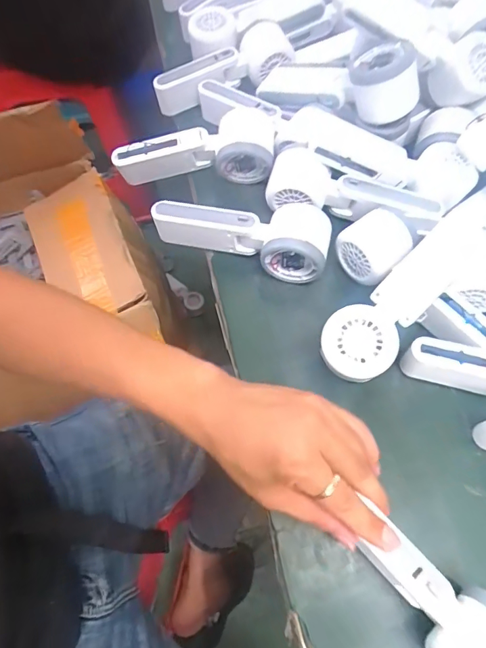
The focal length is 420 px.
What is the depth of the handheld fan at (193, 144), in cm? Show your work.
Edge pixels: (112, 152), (274, 151)
Physical size: about 17.0 cm
Size in pixels = sqrt((274 - 112)^2 + (152 - 151)^2) = 162 px
Distance = focal length * physical size / size in pixels = 420 * 17.0 / 162 = 44.1 cm
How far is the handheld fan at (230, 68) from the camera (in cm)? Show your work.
Edge pixels: (159, 107), (288, 39)
Physical size: about 16.5 cm
Size in pixels = sqrt((288 - 159)^2 + (107 - 39)^2) = 146 px
Distance = focal length * physical size / size in pixels = 420 * 16.5 / 146 = 47.5 cm
